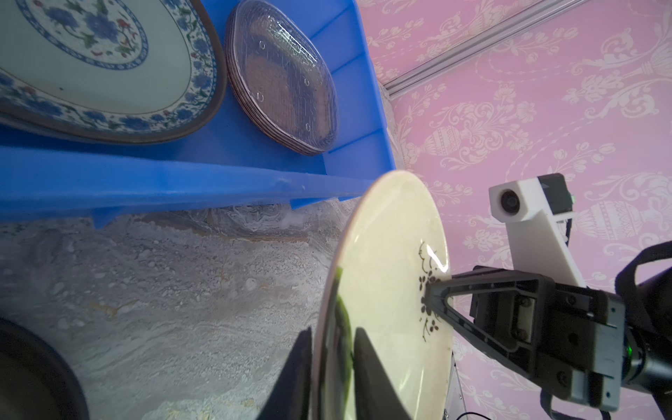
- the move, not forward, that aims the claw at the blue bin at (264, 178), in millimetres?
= left: 33 and up: 48
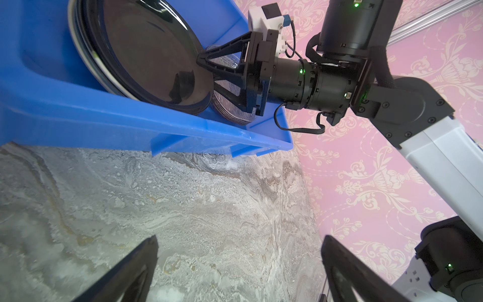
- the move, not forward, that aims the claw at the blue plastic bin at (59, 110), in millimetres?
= left: 75 and up: 69
